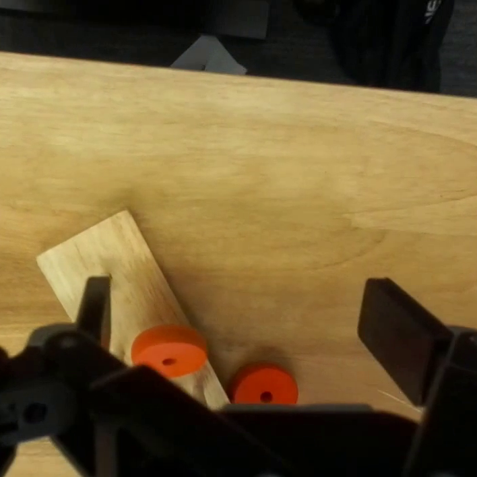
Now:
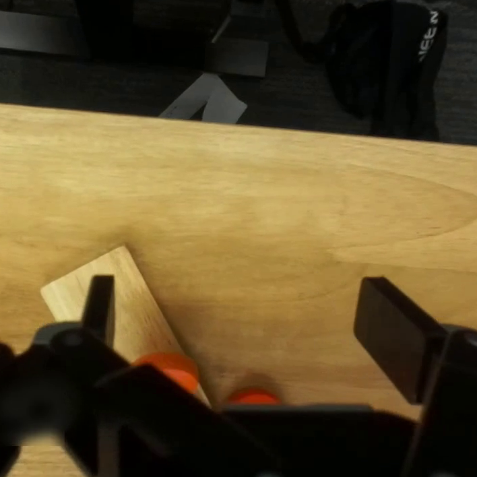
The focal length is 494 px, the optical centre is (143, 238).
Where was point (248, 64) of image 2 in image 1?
[248, 25]
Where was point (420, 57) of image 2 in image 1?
[427, 19]
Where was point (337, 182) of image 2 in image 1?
[358, 141]
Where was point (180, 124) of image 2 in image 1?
[188, 75]
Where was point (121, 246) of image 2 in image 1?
[123, 210]
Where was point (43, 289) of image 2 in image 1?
[39, 257]
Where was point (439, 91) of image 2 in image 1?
[445, 55]
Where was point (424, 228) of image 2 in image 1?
[449, 191]
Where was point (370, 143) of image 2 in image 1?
[394, 97]
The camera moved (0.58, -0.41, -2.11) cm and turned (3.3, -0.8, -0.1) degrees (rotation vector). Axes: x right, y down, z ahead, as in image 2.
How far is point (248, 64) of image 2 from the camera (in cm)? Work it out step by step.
Same point in image 1: (248, 25)
Lens distortion: small
Without the rotation = (248, 25) rotated by (-3.3, 0.8, 0.1) degrees = (253, 58)
Shift in y = 58 - 64 = -6 px, too small to triangulate
Depth by eye ≈ 95.8 cm
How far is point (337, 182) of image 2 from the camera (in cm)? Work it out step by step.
Same point in image 1: (358, 141)
Lens distortion: small
Without the rotation = (358, 141) rotated by (-3.3, 0.8, 0.1) degrees = (364, 170)
Shift in x = 364 - 337 = 27 px
Pixels from centre = 364 - 143 = 221 px
Depth = (focal length * move right - pixels from centre * move ahead) / shift = (494 * 0.58 - 221 * (-2.11)) / 27 = (286.52 - (-466.31)) / 27 = 752.83 / 27 = 27.9 cm
